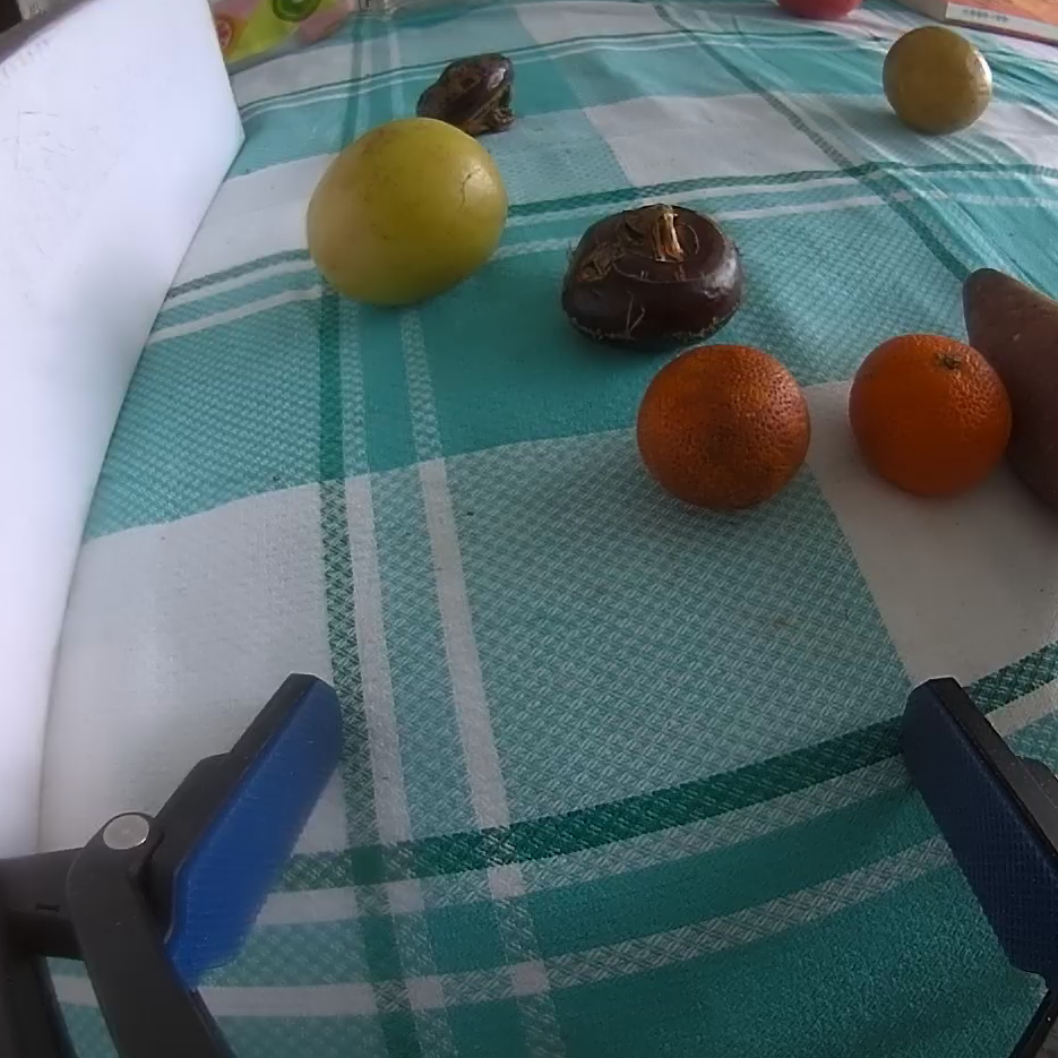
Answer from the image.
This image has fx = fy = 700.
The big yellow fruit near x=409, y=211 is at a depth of 15.2cm.
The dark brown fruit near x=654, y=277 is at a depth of 15.1cm.
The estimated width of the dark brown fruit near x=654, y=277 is 4.1cm.
